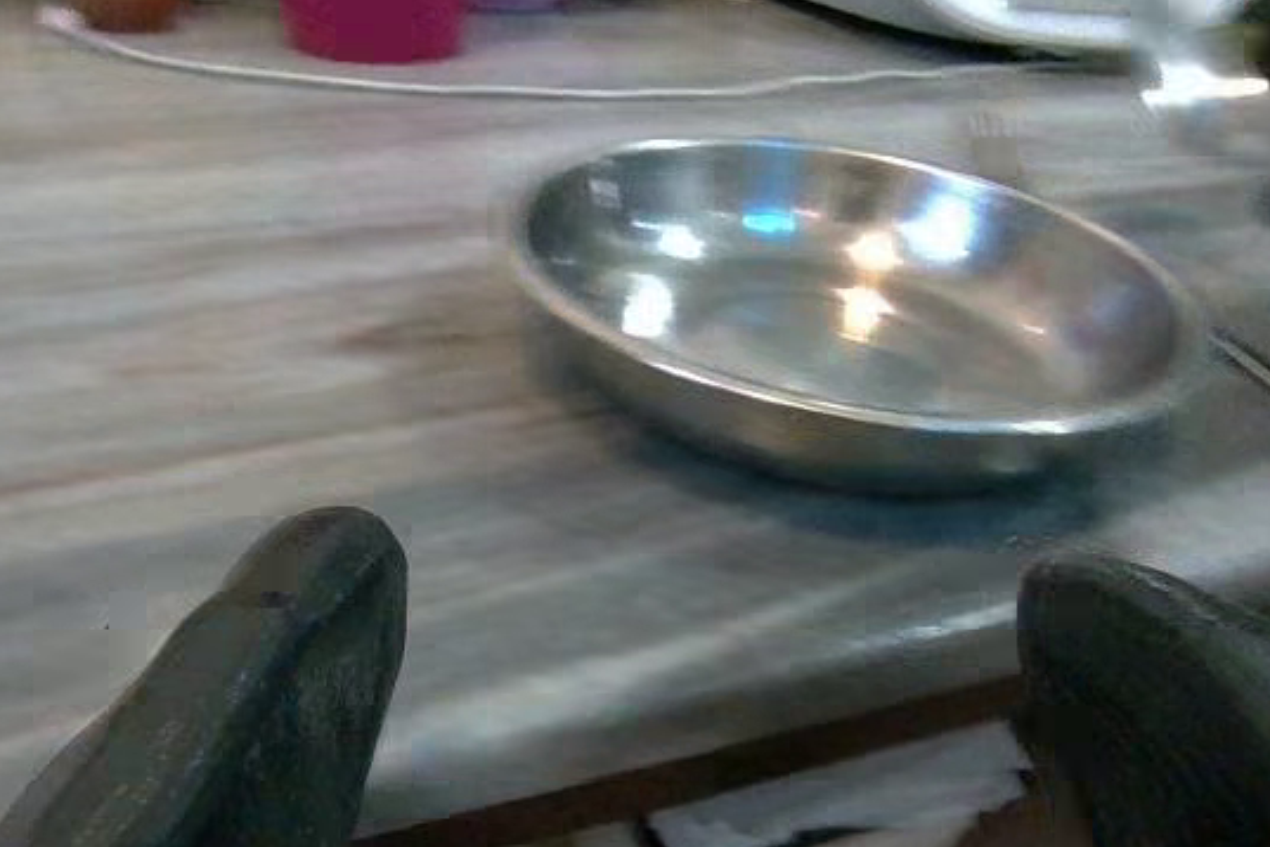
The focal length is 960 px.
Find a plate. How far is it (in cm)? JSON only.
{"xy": [852, 280], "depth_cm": 26.3}
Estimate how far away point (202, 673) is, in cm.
6.7
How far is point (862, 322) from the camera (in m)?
0.25
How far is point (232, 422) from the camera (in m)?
0.19
